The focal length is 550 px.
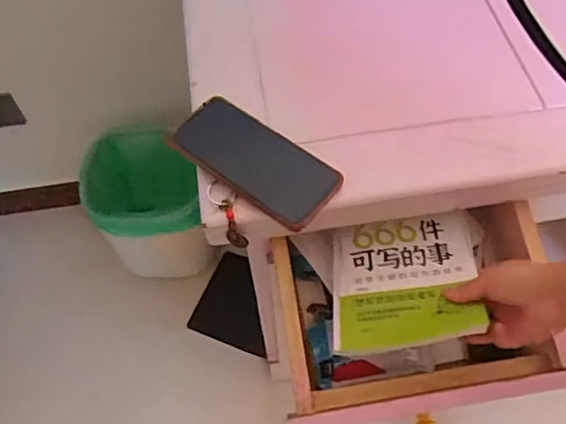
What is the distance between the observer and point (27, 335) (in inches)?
53.56

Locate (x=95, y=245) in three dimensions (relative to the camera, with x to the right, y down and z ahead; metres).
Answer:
(-0.501, 0.090, 1.464)

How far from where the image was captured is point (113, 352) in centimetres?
141.2

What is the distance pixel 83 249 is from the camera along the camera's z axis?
1.45 meters

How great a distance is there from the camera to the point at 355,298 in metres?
0.56

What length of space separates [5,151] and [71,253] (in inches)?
12.01

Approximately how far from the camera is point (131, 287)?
58.06 inches

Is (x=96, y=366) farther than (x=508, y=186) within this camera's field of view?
Yes

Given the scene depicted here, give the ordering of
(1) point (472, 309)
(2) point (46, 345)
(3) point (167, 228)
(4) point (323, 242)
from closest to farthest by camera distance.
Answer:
(1) point (472, 309) → (4) point (323, 242) → (3) point (167, 228) → (2) point (46, 345)

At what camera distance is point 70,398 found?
1323mm

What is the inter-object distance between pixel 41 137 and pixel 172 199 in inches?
16.88

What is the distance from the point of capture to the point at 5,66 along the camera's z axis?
119.6cm

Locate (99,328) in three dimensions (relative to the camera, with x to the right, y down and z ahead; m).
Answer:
(-0.476, 0.303, 1.426)

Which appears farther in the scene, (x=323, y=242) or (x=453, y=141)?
(x=323, y=242)

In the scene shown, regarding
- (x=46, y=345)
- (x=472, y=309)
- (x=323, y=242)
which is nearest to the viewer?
(x=472, y=309)

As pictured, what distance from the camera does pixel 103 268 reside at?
1.47 metres

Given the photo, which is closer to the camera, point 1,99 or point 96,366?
point 1,99

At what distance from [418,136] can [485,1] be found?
26.9 centimetres

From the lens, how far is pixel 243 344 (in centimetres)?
121.0

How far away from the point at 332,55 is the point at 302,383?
1.401ft

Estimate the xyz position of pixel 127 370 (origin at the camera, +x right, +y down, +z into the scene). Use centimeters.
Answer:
(-39.5, 40.3, 139.8)

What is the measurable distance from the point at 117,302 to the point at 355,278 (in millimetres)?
1040

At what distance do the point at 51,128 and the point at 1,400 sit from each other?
649 mm
